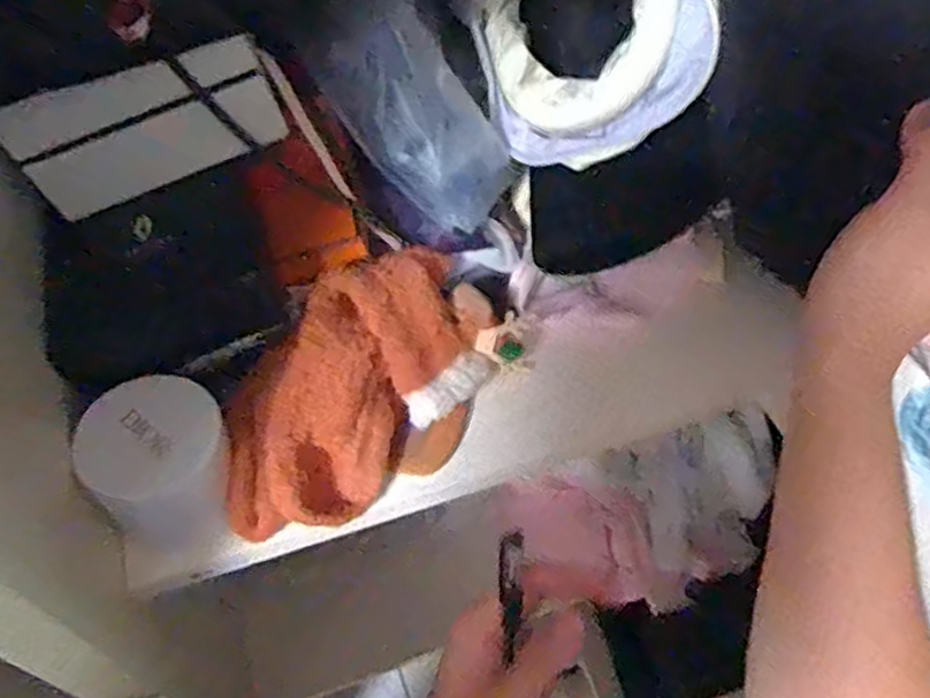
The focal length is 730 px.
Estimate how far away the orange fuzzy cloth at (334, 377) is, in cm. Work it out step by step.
Edge pixels: (425, 250), (248, 540)
Physical span ≈ 20.3 cm
Span in the image = √((425 − 248)² + (540 − 250)²) = 340 px
Distance = focal length × physical span / span in the image = 730 × 20.3 / 340 = 43.6 cm
